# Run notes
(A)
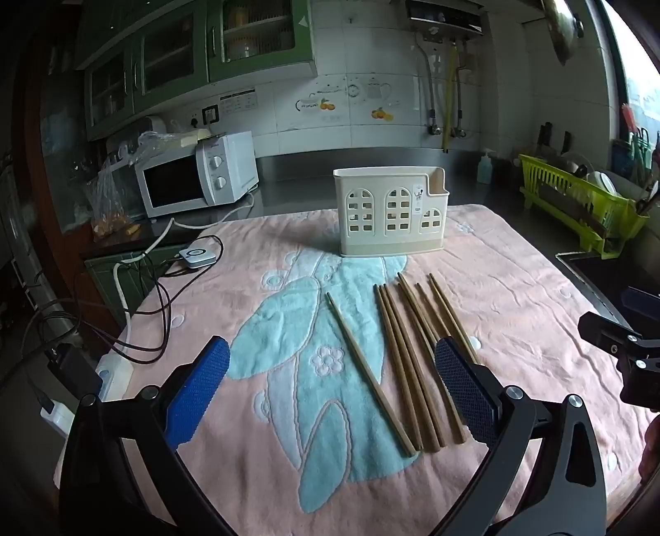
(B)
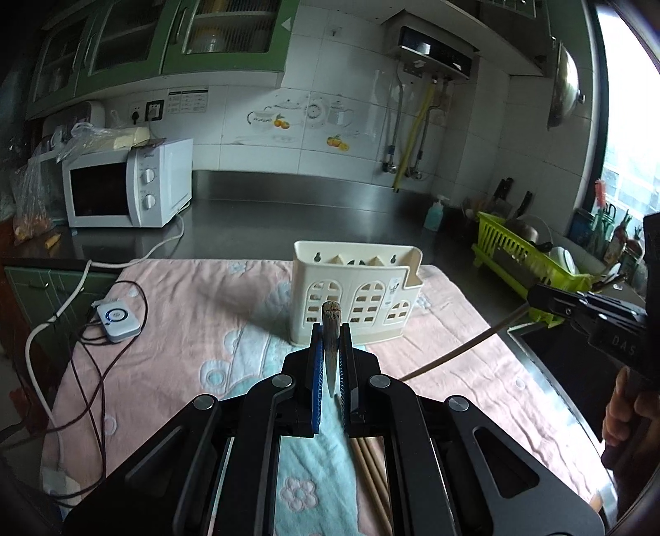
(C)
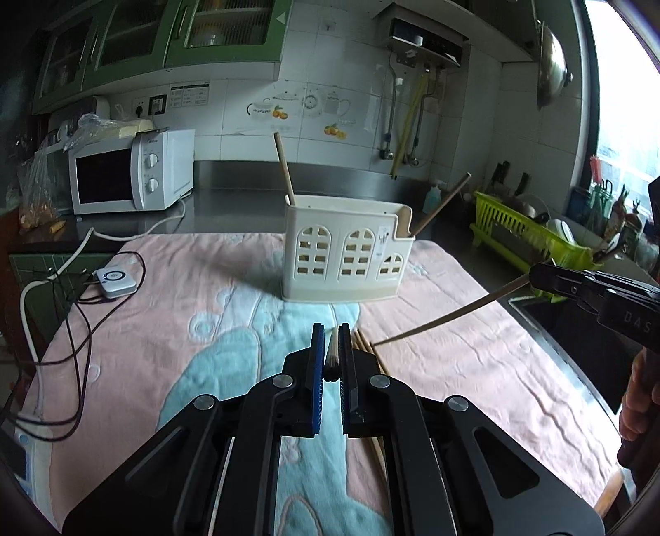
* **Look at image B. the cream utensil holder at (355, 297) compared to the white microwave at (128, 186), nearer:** the cream utensil holder
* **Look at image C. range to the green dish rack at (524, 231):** 583 mm
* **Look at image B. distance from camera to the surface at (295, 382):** 77 mm
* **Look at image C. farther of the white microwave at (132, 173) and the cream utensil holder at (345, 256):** the white microwave
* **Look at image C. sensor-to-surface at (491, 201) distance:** 702 mm
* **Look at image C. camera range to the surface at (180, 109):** 759 mm
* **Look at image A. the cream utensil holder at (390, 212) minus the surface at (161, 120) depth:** -453 mm
